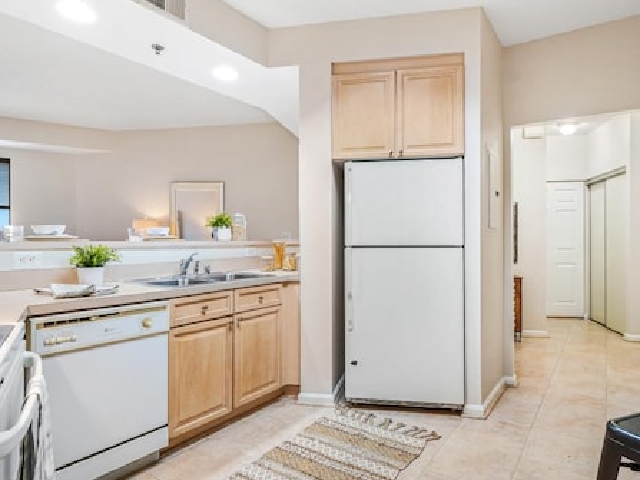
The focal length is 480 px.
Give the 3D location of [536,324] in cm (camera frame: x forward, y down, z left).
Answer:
(545, 98, -252)

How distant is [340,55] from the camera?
3278 mm

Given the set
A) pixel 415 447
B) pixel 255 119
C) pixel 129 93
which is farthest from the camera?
pixel 255 119

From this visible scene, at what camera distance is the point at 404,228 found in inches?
123

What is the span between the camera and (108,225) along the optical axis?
675 cm

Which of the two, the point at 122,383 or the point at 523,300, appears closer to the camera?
the point at 122,383

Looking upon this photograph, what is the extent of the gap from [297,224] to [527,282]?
2846 mm

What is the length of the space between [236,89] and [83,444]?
107 inches

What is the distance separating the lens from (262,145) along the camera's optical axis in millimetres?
5954

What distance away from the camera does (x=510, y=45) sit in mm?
3617

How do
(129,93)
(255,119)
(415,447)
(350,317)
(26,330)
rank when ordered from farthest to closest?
(255,119) > (129,93) > (350,317) > (415,447) > (26,330)

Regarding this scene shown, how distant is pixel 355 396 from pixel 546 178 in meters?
4.48

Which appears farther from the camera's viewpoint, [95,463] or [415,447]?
[415,447]

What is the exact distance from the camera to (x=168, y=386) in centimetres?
256

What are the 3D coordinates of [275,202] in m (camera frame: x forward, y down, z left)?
(5.87, -0.45, 0.53)

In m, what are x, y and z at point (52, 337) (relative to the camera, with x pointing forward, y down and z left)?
(2.07, 0.40, 1.10)

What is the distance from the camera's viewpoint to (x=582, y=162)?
20.7 feet

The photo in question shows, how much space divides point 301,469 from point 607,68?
326 cm

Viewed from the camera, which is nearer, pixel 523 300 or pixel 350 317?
pixel 350 317

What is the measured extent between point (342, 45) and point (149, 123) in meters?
3.75

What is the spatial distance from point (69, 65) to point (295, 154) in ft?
8.14

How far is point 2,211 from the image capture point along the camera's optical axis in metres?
6.70

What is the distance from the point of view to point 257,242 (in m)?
4.16
